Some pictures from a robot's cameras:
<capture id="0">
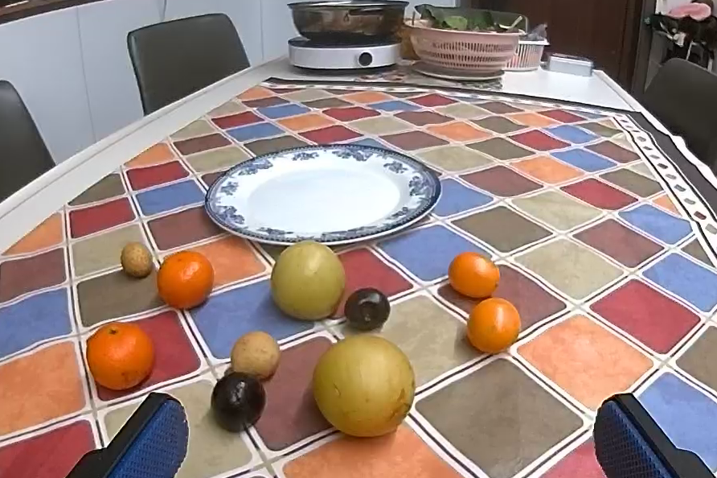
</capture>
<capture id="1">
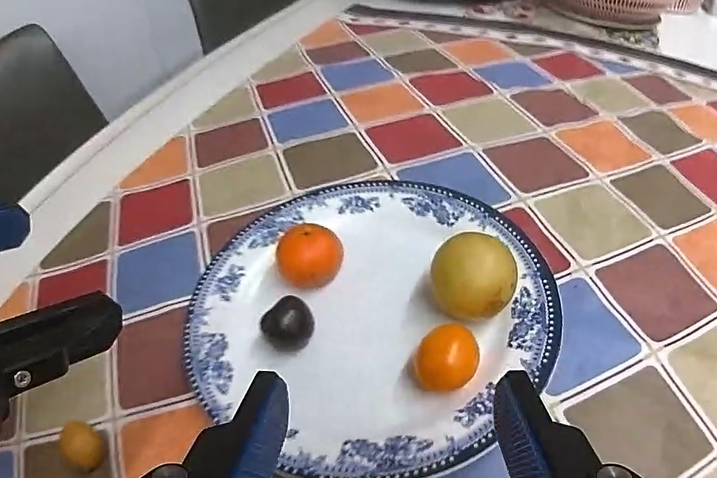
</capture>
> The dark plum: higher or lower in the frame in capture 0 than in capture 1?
lower
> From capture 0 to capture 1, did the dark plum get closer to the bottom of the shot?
no
